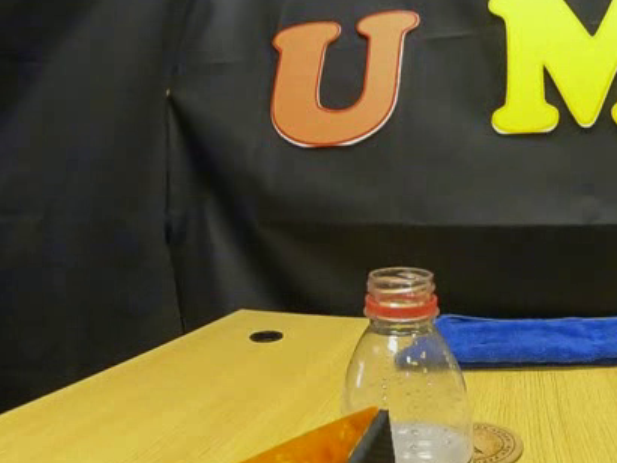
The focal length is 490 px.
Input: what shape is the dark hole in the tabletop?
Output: It's round, looking like an oval from this angle.
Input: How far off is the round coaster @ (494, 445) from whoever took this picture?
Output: 33.2 cm from the camera.
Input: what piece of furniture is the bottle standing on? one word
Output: table
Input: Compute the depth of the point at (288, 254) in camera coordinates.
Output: It's 86.0 cm away.
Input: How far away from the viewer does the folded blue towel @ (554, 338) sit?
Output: 51.3 cm.
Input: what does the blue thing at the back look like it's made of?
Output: soft fabric
